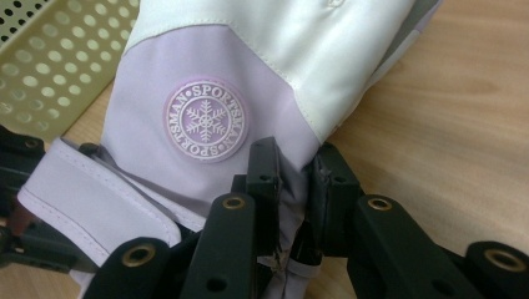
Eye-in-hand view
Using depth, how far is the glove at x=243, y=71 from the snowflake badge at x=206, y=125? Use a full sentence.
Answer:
A string stretched from the glove at x=243, y=71 to the snowflake badge at x=206, y=125 would measure 2.2 cm.
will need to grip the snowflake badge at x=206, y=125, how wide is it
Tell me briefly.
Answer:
The snowflake badge at x=206, y=125 measures 2.7 cm across.
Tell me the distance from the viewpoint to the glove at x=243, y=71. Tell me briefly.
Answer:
The depth of the glove at x=243, y=71 is 9.3 cm.
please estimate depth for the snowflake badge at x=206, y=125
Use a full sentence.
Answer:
Seen from the camera, the snowflake badge at x=206, y=125 lies at a depth of 9.3 cm.
